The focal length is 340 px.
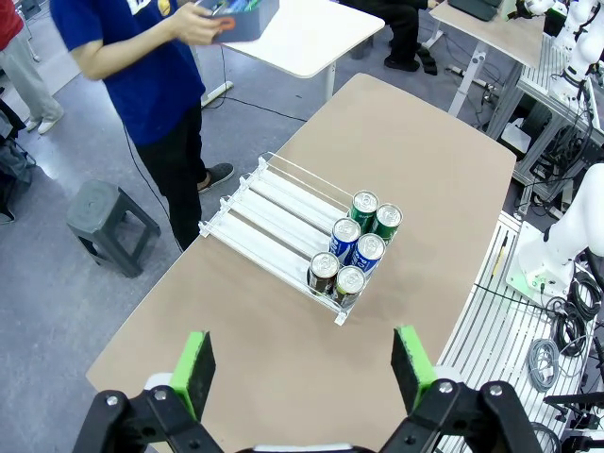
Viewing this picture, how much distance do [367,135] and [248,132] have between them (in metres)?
1.365

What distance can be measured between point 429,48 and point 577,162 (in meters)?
1.834

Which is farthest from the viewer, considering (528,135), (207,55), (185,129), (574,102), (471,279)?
(207,55)

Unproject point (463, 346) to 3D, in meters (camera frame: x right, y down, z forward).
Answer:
(0.417, 0.307, 0.783)

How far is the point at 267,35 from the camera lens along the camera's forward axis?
1172mm

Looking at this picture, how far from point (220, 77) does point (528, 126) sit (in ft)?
7.301

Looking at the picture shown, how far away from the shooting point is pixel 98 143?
2060mm

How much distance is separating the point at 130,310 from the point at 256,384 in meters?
1.217

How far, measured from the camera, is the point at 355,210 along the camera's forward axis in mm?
656

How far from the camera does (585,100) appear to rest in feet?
4.341

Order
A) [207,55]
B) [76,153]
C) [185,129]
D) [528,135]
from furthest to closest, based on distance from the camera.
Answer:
[207,55], [76,153], [528,135], [185,129]

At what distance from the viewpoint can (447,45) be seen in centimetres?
278.4

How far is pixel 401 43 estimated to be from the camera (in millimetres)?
2266

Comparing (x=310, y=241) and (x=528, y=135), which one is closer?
(x=310, y=241)

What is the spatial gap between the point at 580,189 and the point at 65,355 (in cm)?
221.7

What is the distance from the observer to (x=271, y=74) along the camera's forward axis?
93.96 inches

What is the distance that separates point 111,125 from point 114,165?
41.1 centimetres

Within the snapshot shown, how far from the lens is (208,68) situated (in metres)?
2.394

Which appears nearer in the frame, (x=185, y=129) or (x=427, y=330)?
(x=427, y=330)

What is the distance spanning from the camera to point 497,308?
83.1 centimetres

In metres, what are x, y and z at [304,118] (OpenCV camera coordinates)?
(0.004, -0.740, 2.200)

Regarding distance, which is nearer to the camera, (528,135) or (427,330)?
(427,330)

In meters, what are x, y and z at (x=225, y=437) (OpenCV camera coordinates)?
(-0.153, 0.404, 0.562)
